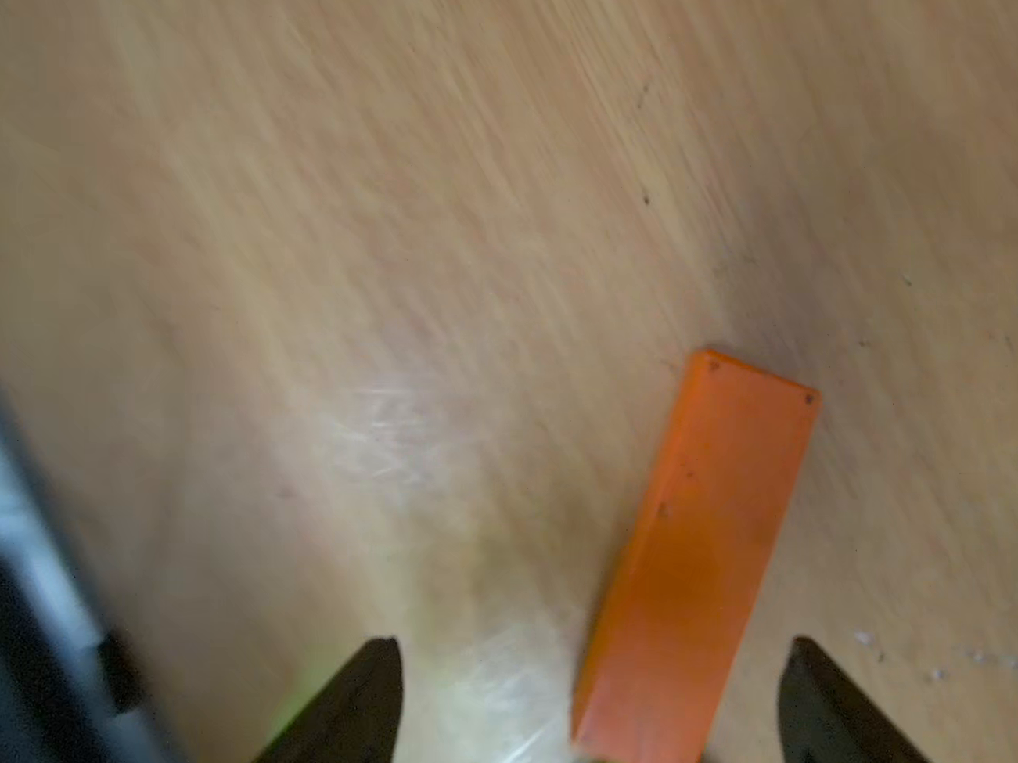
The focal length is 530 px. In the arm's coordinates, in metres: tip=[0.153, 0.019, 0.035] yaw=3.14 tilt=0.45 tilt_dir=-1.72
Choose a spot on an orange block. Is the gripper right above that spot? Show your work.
Orange block: at (682, 594)
Spot straight below the gripper: (569, 587)
Gap right in the image ≈ 0.024 m
Gap up in the image ≈ 0.004 m
Image right, in the arm's axes = (cos(yaw), sin(yaw)) = (cos(3.14), sin(3.14)) = (-1.000, 0.002)
Image up, in the arm's axes = (-sin(yaw), cos(yaw)) = (-0.002, -1.000)
Move = gap right · image right + gap up · image up = 0.024 · (-1.000, 0.002) + 0.004 · (-0.002, -1.000) = (-0.024, -0.004) m
Goal = tip + move = (0.153, 0.019) + (-0.024, -0.004) = (0.129, 0.015) m
Distance to move = √((-0.024)² + (-0.004)²) = 0.024 m
Lined up (within 0.02 m)? 0.024 ≥ 0.02, so no
